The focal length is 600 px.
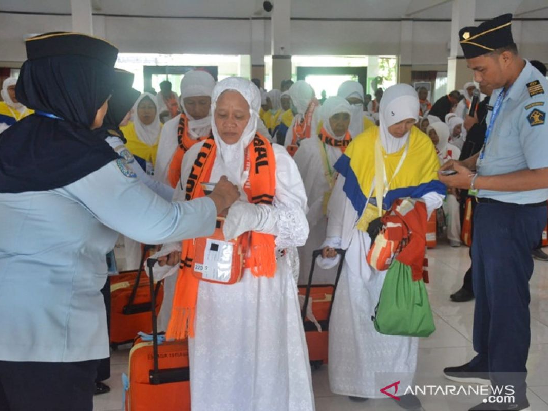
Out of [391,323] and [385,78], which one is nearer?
[391,323]

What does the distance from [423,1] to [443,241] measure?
33.8 feet

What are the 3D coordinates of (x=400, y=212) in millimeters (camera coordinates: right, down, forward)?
(617, 34, 2944)

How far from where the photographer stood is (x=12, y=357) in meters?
1.55

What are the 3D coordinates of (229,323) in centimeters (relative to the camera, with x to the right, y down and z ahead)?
(-18, 49, 248)

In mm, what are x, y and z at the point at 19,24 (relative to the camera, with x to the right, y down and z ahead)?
(-6376, -4532, 15197)

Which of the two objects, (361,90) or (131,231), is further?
(361,90)

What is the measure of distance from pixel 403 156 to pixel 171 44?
14.1m

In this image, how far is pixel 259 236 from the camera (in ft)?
8.07

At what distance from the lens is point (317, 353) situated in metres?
3.49

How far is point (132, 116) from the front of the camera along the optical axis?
17.9 ft

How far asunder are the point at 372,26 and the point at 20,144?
16.0 metres

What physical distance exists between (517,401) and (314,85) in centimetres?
1543

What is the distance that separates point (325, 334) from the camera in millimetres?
3461

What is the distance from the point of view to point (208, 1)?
15.8 metres

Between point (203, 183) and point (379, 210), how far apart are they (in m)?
0.97

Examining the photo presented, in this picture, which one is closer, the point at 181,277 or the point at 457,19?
the point at 181,277

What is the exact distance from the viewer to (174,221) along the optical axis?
167cm

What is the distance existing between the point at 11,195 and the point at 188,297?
1077mm

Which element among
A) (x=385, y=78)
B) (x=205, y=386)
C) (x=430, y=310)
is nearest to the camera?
(x=205, y=386)

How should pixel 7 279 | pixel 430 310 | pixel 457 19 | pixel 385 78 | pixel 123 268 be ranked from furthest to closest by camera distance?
pixel 385 78, pixel 457 19, pixel 123 268, pixel 430 310, pixel 7 279

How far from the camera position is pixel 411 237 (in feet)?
9.57

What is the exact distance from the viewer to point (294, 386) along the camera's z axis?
2566 millimetres
